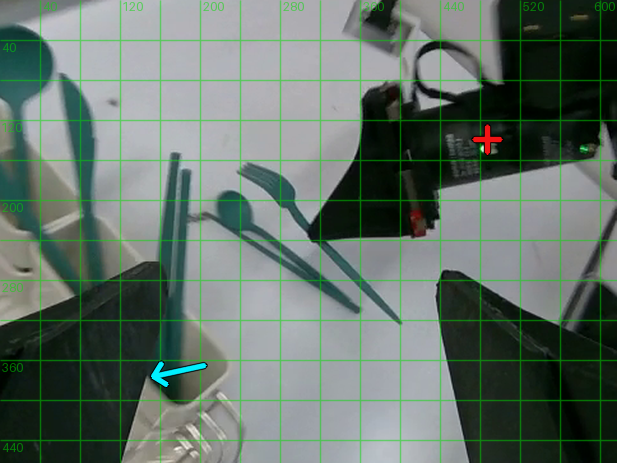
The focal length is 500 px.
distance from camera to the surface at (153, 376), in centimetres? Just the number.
30.5
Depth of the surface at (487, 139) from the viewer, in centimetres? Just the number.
31.3
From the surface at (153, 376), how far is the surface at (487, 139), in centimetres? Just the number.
25.3
